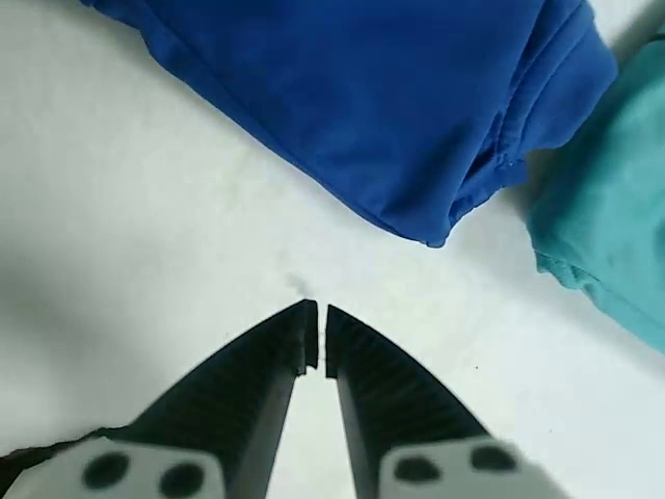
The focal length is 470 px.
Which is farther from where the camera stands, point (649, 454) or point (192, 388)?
point (649, 454)

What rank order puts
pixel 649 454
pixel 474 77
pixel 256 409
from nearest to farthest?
pixel 256 409
pixel 474 77
pixel 649 454

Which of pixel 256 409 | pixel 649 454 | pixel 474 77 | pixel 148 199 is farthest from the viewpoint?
pixel 649 454

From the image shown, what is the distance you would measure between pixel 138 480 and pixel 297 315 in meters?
0.061

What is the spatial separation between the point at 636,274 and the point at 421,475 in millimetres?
144

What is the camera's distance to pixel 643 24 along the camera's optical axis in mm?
179

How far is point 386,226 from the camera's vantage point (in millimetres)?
184

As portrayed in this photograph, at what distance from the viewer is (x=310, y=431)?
8.96 inches

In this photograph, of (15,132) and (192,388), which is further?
(15,132)

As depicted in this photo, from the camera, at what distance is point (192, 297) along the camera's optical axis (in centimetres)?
20.3

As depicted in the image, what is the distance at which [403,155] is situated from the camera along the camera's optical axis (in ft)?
0.567

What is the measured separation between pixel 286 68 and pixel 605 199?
0.400 ft

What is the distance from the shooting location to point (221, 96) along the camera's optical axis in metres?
0.170

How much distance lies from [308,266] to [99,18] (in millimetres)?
121

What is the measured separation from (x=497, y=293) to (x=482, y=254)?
2.0 cm

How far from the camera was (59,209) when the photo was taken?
0.620 feet

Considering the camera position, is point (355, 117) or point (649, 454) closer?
point (355, 117)

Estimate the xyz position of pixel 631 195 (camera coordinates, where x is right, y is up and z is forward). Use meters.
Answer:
(0.104, 0.020, 0.170)

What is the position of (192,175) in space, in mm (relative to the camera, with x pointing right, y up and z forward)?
(-60, 30, 187)

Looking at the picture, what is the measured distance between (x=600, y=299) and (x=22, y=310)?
0.768 feet

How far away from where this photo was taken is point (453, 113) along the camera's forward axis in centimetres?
16.4

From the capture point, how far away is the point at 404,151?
17.2 centimetres

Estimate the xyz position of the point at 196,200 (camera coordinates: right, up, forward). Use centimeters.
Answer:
(-6.0, 2.0, 19.0)
